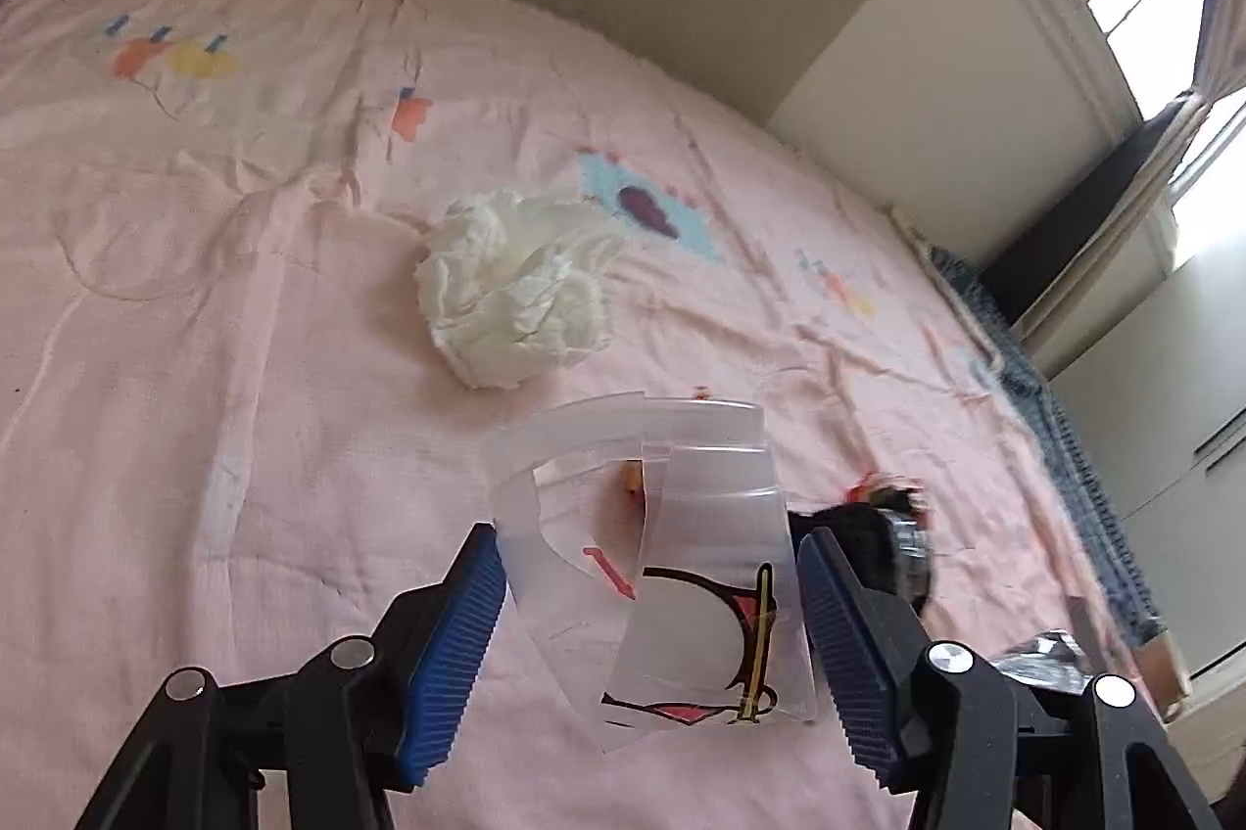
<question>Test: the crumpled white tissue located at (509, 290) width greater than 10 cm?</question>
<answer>no</answer>
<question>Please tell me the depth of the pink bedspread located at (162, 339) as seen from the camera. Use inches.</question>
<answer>5.9 in</answer>
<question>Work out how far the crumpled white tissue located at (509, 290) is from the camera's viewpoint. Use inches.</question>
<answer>8.5 in</answer>
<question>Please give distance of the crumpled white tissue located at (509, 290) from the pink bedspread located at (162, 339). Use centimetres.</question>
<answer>12.8 cm</answer>
